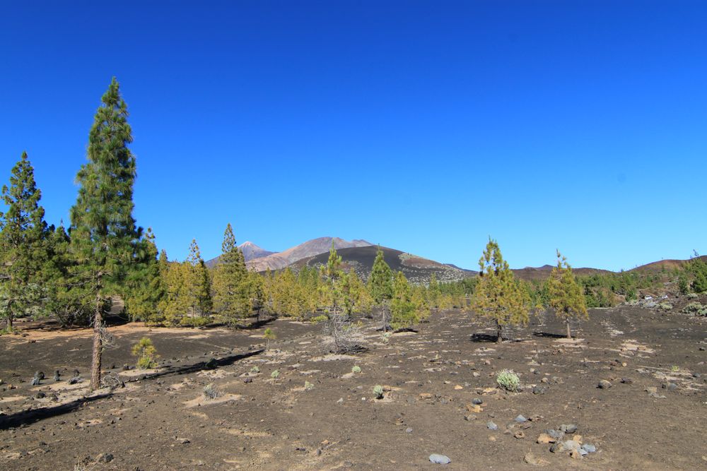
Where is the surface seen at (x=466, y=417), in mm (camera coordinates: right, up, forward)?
(3552, -5709, 12750)

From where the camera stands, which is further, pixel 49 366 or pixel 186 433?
pixel 49 366

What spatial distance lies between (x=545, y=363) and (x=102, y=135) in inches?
999

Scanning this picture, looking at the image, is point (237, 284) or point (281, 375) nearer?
point (281, 375)

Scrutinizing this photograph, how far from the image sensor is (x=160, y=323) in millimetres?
50656

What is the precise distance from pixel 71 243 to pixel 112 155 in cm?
474

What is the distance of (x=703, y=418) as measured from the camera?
11734 mm

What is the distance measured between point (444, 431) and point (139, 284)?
1542 cm

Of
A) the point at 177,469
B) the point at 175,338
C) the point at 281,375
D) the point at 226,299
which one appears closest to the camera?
the point at 177,469

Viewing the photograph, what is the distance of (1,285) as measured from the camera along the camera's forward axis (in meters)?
40.0

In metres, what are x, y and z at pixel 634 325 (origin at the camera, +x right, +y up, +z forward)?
(28.87, -9.30, 41.84)

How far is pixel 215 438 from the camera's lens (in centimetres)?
1151

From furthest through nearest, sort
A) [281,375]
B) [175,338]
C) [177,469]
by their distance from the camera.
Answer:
[175,338], [281,375], [177,469]

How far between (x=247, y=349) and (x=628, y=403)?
2883 cm

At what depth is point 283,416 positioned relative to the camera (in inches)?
542

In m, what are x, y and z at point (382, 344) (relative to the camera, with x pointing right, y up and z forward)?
(2.43, -9.31, 34.62)

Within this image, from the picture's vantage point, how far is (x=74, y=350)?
32.4m

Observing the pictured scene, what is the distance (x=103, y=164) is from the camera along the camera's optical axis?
1898cm

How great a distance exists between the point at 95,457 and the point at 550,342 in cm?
3084

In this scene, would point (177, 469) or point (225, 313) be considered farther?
point (225, 313)

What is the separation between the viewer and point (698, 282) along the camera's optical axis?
6341cm

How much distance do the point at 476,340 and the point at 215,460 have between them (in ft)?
94.2

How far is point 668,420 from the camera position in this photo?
11.7 m
